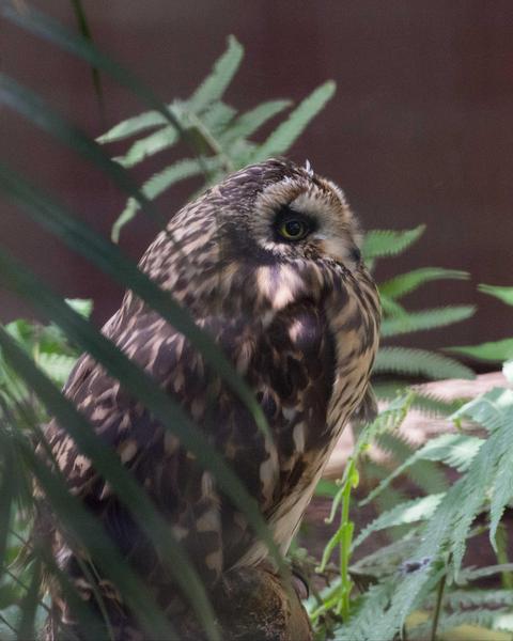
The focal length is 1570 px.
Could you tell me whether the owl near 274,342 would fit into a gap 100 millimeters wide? No.
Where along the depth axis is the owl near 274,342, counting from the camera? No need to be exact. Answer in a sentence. Relative to the camera, the owl near 274,342 sits at a depth of 847 millimeters.
